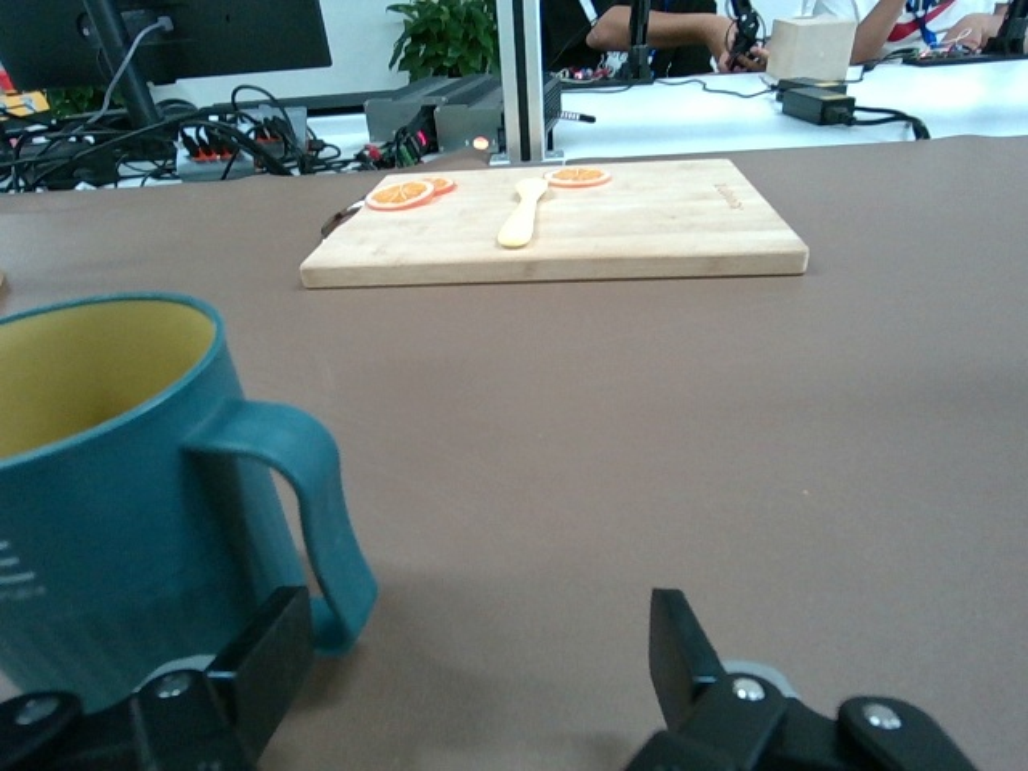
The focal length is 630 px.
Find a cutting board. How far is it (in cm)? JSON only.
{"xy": [665, 217], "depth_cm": 44.7}
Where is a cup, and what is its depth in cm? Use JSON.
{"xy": [148, 542], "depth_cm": 13.5}
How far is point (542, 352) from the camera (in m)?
0.329
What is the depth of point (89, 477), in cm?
12.0
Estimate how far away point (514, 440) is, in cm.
26.7
